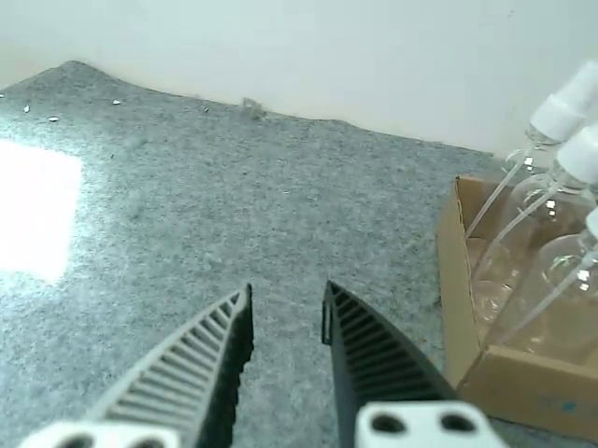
The depth of the white wall seen at (327,48) is 0.464 meters.
The direct distance between point (35,58) and the white wall seen at (327,48) works out to 0.441 meters.
The actual distance between point (453,383) and point (235,342) is close to 0.164 meters.
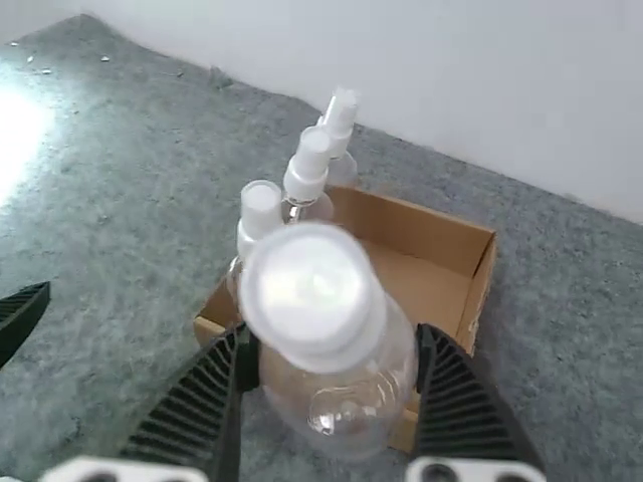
The depth of the capped bottle seen at (337,383) is 0.112 meters.
The direct distance between point (440,302) and point (267,36) works out to 0.373 meters.
The actual distance between the capped bottle seen at (337,383) and point (114,218) is close to 0.366 meters.
